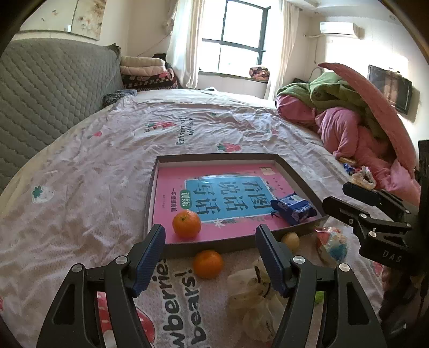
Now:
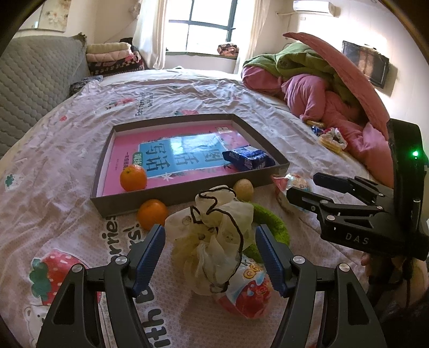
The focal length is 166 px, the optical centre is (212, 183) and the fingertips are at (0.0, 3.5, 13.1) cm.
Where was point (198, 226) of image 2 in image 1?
[259, 284]
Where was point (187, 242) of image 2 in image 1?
[246, 296]
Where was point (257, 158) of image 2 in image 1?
[303, 210]
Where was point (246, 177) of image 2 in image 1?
[293, 230]
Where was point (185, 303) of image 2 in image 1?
[234, 343]
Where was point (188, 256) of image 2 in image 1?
[247, 308]
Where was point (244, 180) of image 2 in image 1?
[293, 234]
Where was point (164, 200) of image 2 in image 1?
[219, 250]
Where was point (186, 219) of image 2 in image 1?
[252, 281]
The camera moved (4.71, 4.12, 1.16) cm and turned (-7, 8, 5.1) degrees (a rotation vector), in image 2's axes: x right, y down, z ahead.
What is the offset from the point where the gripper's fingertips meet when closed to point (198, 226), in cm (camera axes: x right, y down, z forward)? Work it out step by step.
Match in image 1: (259, 284)
Lens distortion: too large to triangulate
Estimated depth ≈ 13.0 cm
Right of the camera = (x - centre x) × depth / focal length = (198 - 212) × 13.0 / 166 = -1.1 cm
Down from the camera = (y - centre y) × depth / focal length = (226 - 183) × 13.0 / 166 = 3.4 cm
Offset = (right, down, depth) - fingertips = (-1.1, 3.4, 13.0) - (0.0, 3.5, 13.1) = (-1.1, -0.1, -0.1) cm
Between the fingers? yes
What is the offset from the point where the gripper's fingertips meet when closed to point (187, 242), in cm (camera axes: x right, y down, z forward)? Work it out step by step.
Match in image 1: (246, 296)
Lens distortion: too large to triangulate
Estimated depth ≈ 13.0 cm
Right of the camera ≈ -2.1 cm
Down from the camera ≈ 4.9 cm
Offset = (right, down, depth) - fingertips = (-2.1, 4.9, 13.0) - (0.0, 3.5, 13.1) = (-2.1, 1.4, -0.1) cm
Between the fingers? maybe
